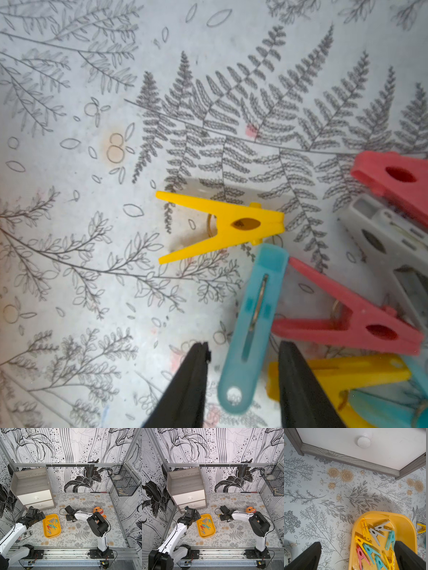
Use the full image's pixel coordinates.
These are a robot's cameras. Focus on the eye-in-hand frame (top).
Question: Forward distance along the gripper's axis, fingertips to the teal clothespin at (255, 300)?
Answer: 0.010 meters

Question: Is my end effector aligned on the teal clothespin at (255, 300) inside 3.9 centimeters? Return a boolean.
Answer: true

